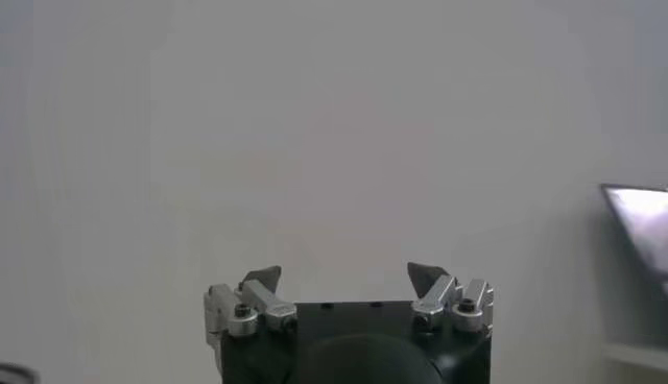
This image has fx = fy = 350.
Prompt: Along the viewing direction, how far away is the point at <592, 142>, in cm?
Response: Depth: 55.7 centimeters.

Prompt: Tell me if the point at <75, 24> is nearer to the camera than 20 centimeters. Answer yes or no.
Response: no

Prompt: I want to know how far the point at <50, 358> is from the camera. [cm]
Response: Its depth is about 40.3 centimeters.

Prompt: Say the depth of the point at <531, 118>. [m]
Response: 0.555 meters or so.

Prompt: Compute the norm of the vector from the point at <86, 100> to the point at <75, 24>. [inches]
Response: Somewhere around 4.6 inches.

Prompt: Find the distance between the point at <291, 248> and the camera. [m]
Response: Depth: 0.463 meters.

